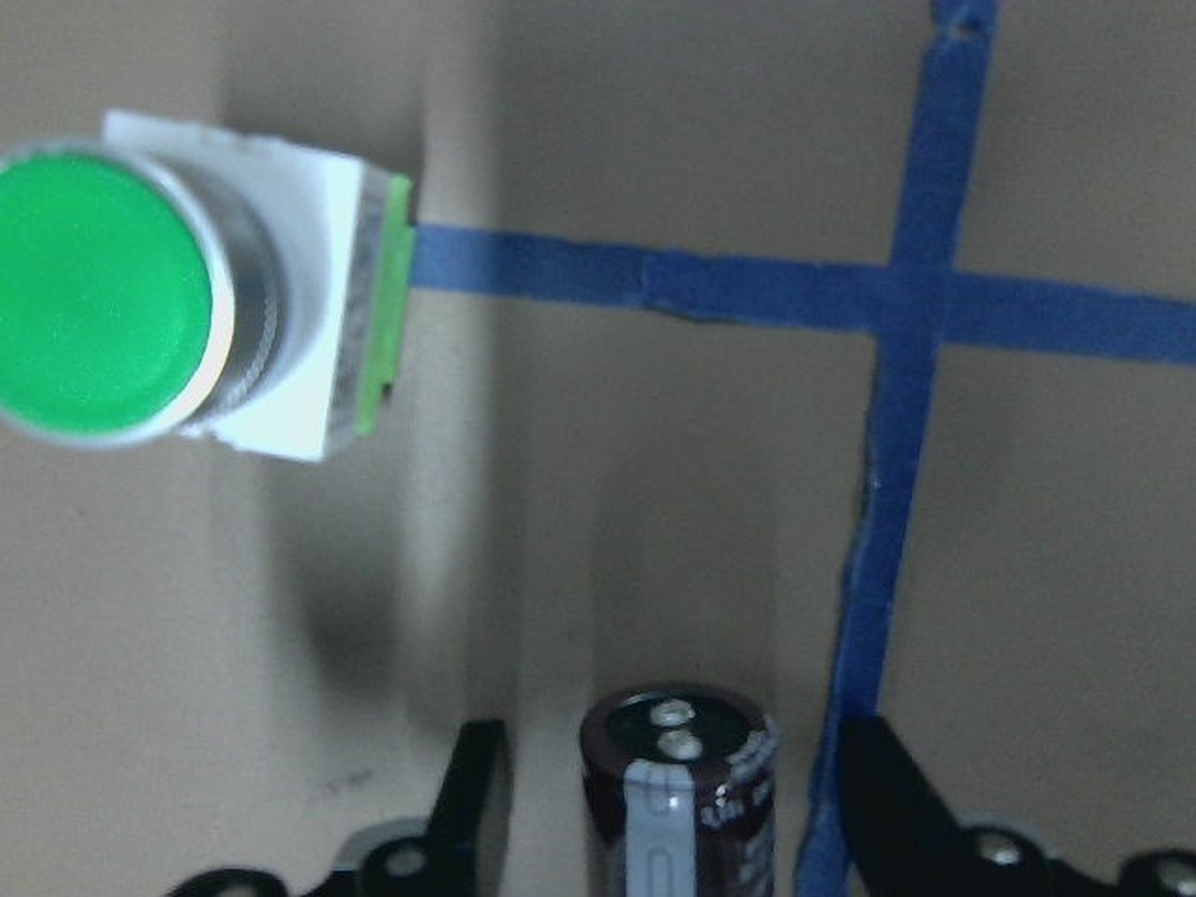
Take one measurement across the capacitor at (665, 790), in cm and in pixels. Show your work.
True span ≈ 2.7 cm
Edge pixels: (585, 790), (772, 790)
Apparent span = 772 - 585 = 187 px
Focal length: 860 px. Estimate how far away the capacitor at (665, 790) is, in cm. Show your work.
Depth = focal length · true span / apparent span = 860 · 2.7 / 187 = 12.4 cm
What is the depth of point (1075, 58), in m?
0.128
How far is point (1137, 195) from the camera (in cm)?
13.2
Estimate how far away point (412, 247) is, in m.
0.132
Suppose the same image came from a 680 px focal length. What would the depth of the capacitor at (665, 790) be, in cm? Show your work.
Depth = focal length · true span / apparent span = 680 · 2.7 / 187 = 9.8 cm
